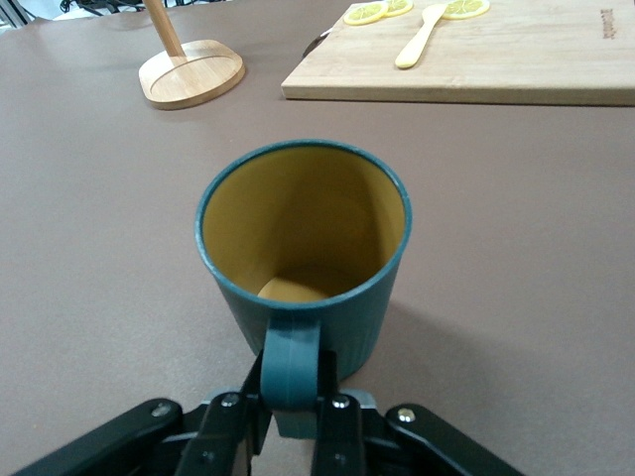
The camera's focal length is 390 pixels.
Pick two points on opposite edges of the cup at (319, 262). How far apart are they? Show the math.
Physical span ~ 11.5 cm
Edge pixels: (269, 145), (363, 362)
Apparent span = sqrt((363 - 269)**2 + (362 - 145)**2) = 236 px
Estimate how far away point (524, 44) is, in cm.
37.5
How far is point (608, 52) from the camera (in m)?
0.336
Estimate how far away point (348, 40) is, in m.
0.469
